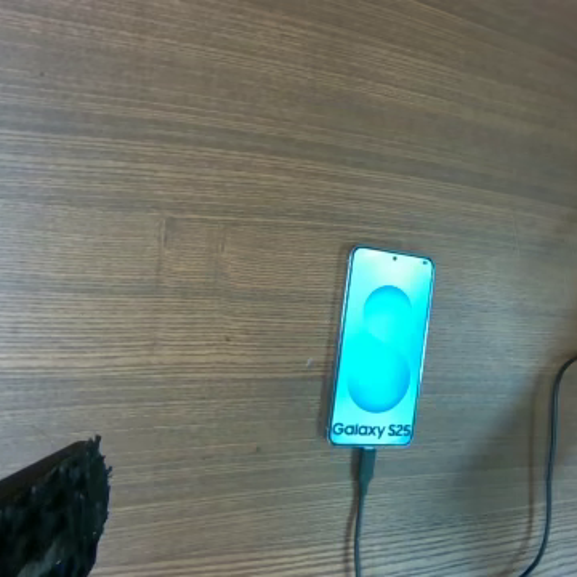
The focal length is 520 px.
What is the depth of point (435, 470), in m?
0.420
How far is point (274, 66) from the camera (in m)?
0.358
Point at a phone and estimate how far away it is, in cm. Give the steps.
Position in the image: (388, 282)
Opposite edges: (369, 445), (393, 251)
Size in the image = √((393 - 369)² + (445 - 251)²) = 195 px
True size ≈ 14.5 cm
Distance from the camera = focal length × true size / size in the image = 520 × 14.5 / 195 = 38.7 cm
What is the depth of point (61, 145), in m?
0.307
